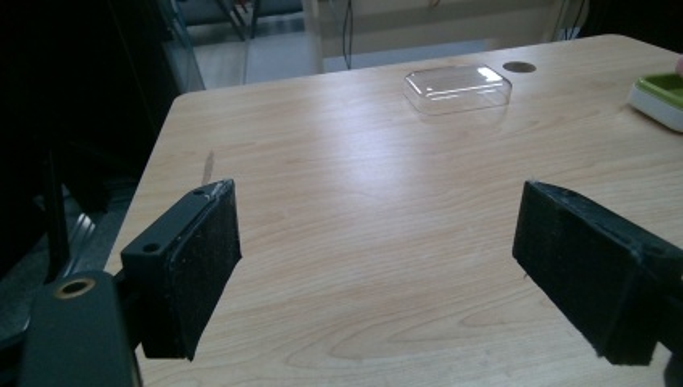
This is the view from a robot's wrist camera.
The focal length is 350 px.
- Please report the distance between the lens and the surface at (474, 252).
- about 28 cm
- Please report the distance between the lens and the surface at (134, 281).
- about 7 cm
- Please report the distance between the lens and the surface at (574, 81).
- about 50 cm
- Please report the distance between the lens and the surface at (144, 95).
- about 128 cm
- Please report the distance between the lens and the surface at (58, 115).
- about 132 cm
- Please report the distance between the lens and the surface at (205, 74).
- about 275 cm
